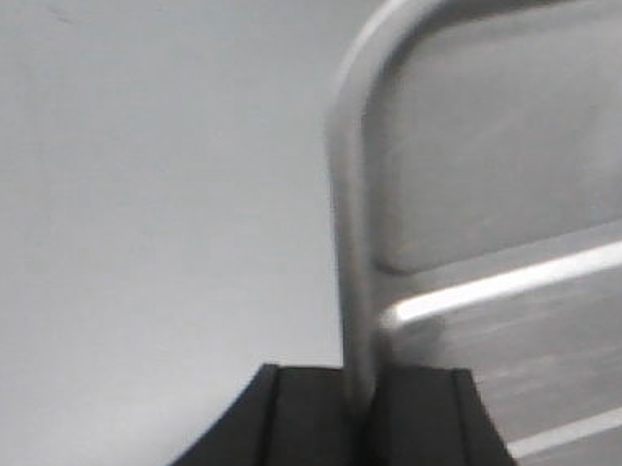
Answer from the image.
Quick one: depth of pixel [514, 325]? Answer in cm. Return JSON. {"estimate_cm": 11.7}
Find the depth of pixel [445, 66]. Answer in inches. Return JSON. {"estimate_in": 4.4}
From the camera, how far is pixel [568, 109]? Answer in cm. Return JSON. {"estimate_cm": 10.9}
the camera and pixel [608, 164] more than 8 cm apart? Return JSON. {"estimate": true}
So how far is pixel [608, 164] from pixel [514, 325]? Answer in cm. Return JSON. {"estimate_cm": 2.6}
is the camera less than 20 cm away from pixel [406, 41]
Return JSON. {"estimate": true}
